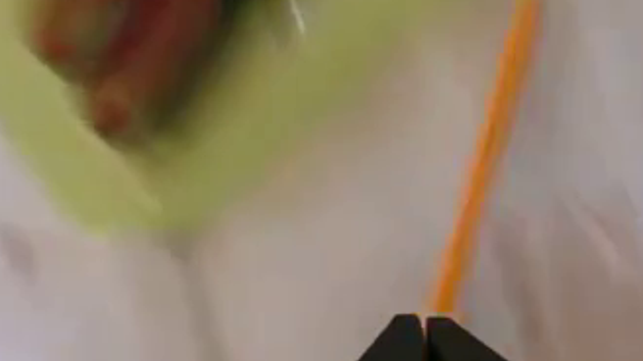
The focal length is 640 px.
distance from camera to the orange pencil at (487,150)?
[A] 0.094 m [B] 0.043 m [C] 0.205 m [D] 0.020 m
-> C
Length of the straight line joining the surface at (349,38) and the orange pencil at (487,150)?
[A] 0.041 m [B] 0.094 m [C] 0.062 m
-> C
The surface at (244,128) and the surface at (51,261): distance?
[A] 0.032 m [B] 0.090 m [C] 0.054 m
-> B
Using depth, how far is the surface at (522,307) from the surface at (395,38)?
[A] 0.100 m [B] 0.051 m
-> A
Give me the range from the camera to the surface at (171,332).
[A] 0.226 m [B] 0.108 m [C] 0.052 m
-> A
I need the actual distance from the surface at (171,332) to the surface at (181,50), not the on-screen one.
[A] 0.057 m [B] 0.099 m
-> B
